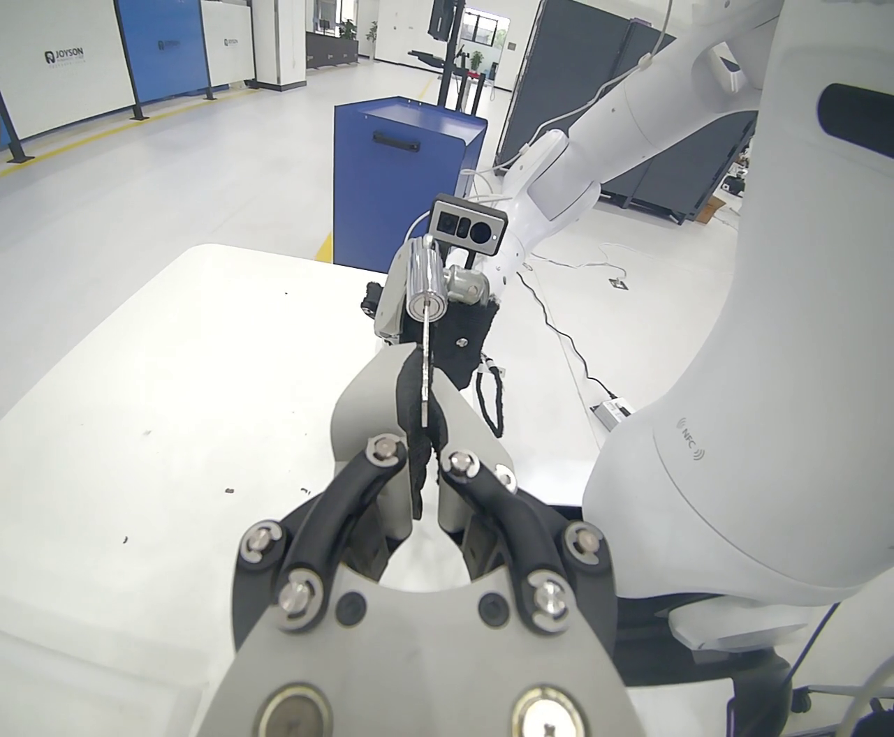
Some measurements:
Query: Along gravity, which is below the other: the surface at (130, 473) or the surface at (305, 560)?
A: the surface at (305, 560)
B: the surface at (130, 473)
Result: B
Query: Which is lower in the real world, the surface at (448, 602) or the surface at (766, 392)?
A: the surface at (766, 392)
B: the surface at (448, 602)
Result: A
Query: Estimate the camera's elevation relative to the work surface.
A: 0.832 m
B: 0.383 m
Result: B
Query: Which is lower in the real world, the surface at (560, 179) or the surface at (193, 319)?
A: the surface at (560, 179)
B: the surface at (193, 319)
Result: B
